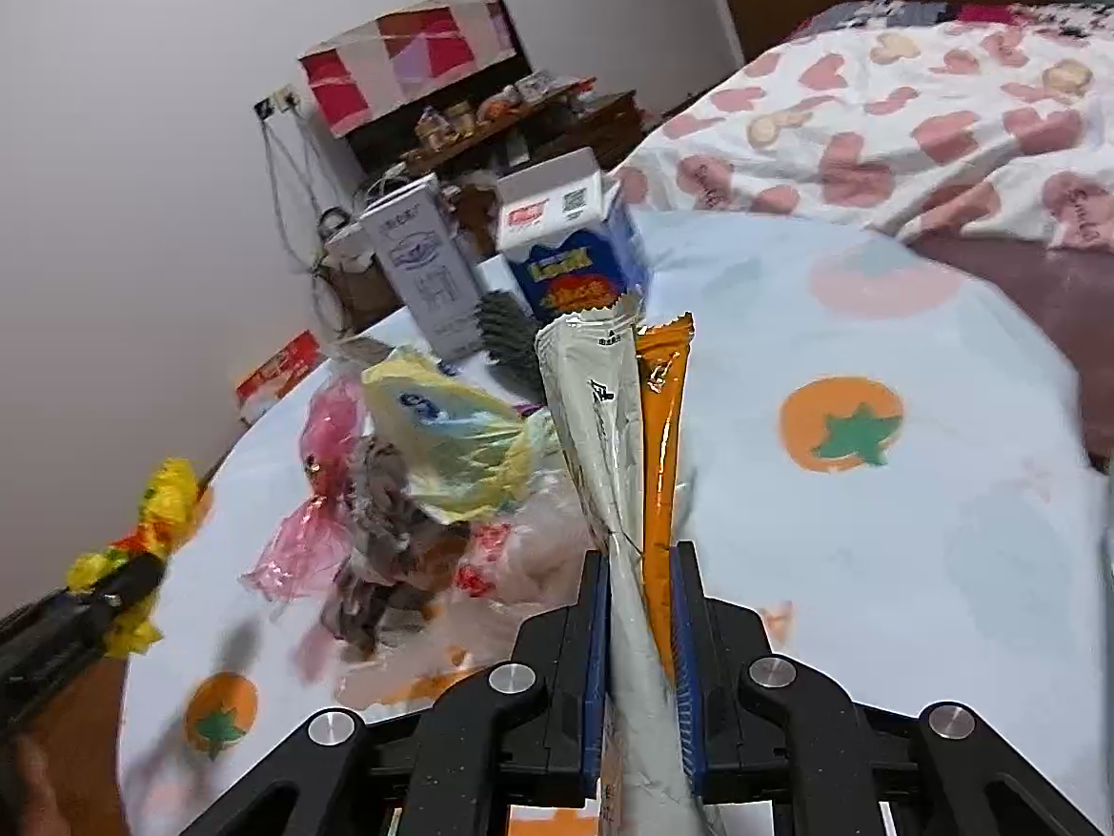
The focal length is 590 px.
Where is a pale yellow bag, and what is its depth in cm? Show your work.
Position in the image: (439, 431)
Endpoints: (414, 504), (473, 385)
Apparent span = √((473 - 414)² + (504 - 385)²) = 133 px
Real span ≈ 5.5 cm
Depth = focal length × real span / apparent span = 590 × 5.5 / 133 = 24.4 cm
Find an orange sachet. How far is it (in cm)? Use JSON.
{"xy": [661, 431], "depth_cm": 13.4}
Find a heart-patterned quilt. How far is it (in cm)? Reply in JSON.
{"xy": [1020, 154], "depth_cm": 56.5}
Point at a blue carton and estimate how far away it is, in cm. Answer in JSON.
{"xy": [571, 250], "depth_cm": 35.2}
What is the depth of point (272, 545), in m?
0.249
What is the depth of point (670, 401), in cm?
14.0
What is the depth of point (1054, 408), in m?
0.202
